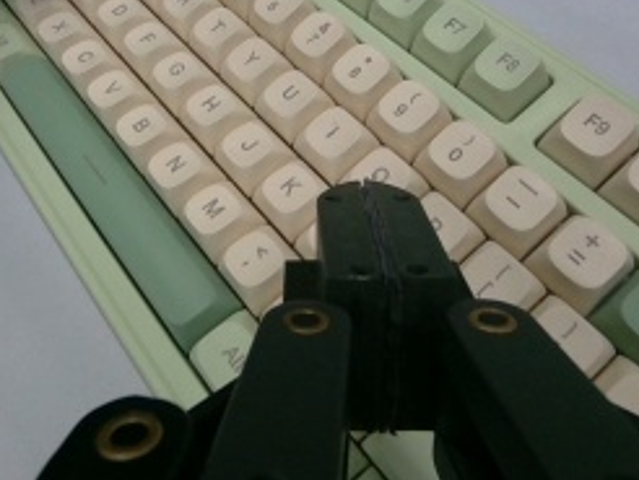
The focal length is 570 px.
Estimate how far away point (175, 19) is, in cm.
18.6
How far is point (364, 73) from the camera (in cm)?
15.8
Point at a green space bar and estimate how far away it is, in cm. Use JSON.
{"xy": [175, 276], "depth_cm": 14.3}
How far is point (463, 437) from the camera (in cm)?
6.7
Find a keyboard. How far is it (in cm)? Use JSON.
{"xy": [216, 58], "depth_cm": 17.7}
